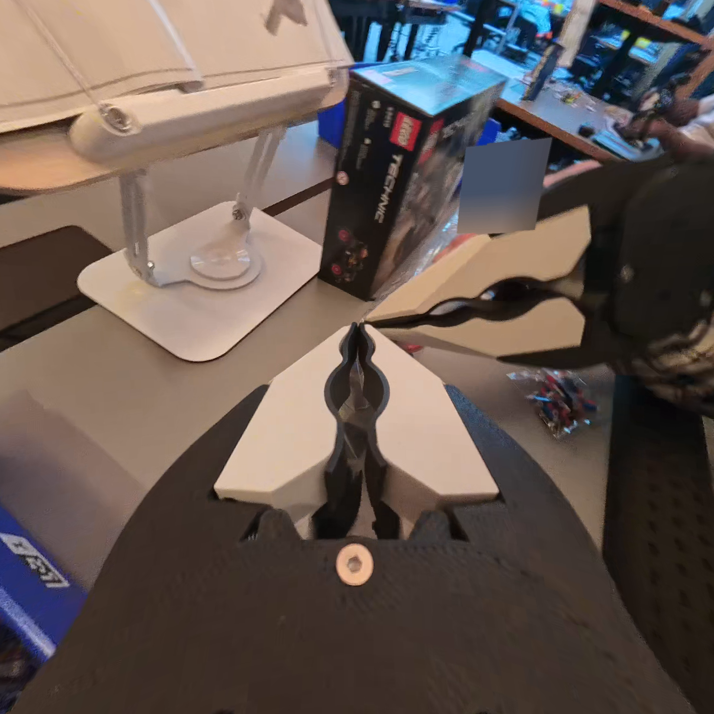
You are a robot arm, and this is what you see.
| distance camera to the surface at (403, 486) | 7cm. |
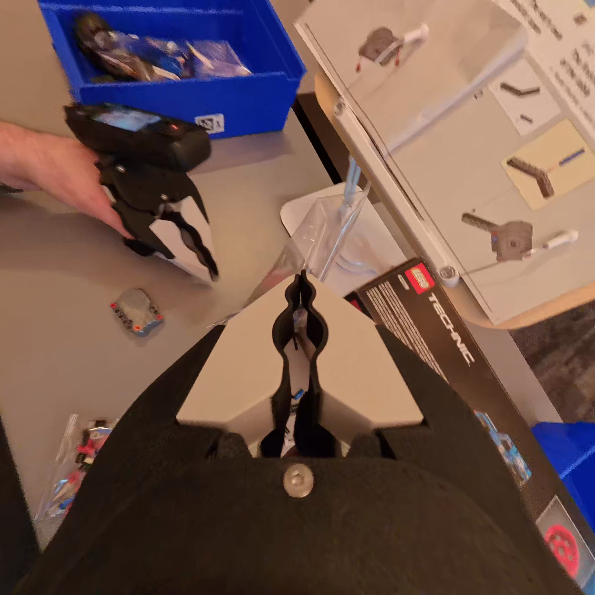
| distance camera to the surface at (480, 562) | 4cm. |
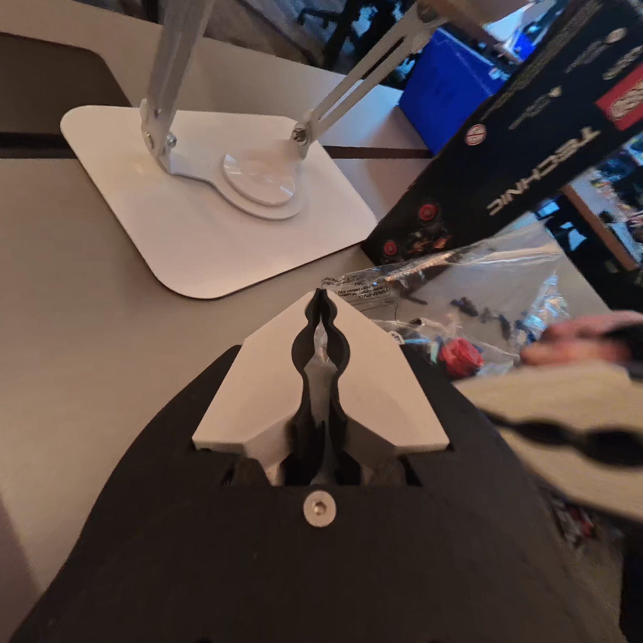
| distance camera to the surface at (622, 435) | 12cm. |
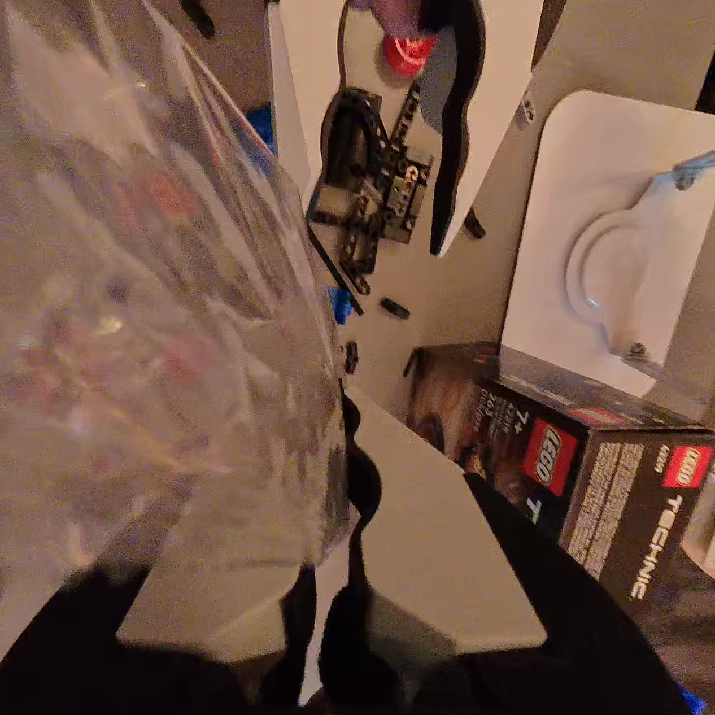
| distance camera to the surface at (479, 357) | 33cm. |
